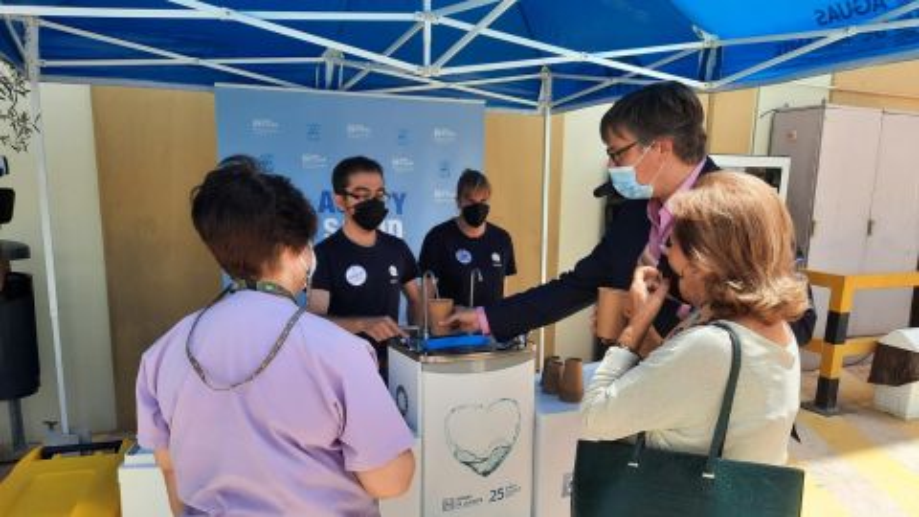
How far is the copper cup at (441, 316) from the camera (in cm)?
182.9
